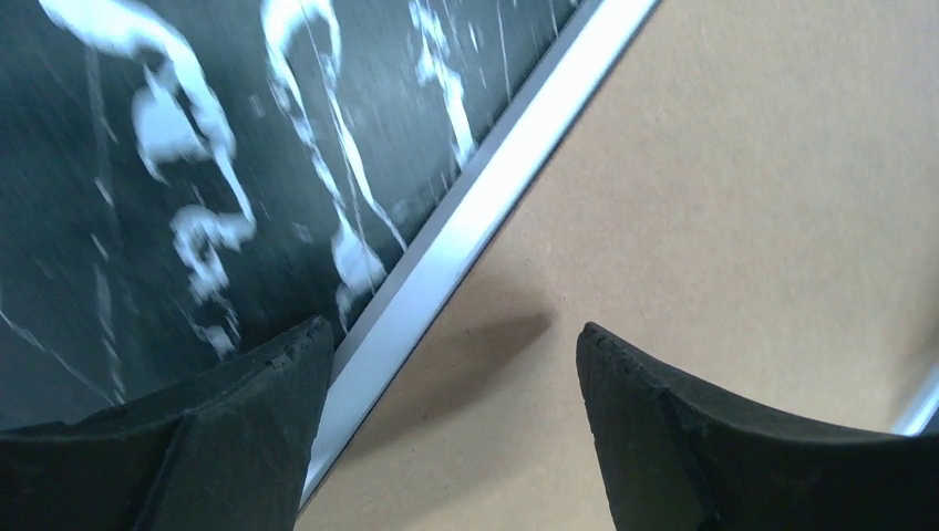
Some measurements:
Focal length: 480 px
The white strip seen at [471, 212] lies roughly 3.6 centimeters from the fingertips.
